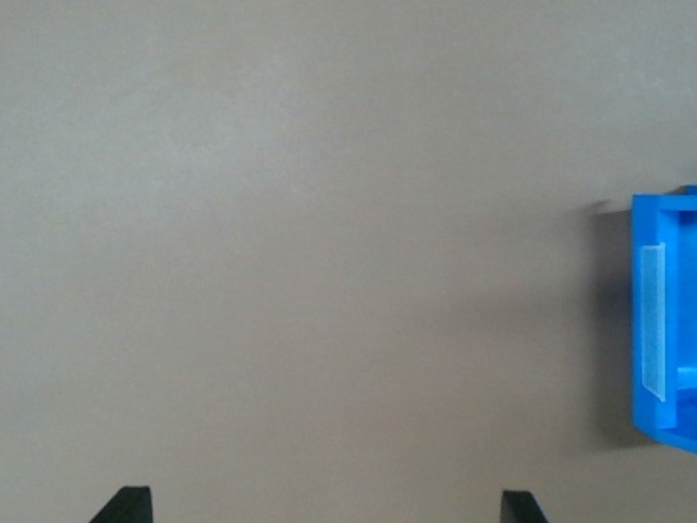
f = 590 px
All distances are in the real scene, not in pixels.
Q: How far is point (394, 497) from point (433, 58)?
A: Around 47.0cm.
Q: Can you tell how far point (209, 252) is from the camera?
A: Around 62.0cm.
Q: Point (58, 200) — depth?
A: Around 62.1cm.
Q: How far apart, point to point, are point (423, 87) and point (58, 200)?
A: Around 38.8cm.
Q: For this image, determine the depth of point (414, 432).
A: Around 63.9cm.
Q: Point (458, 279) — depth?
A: Around 61.2cm.
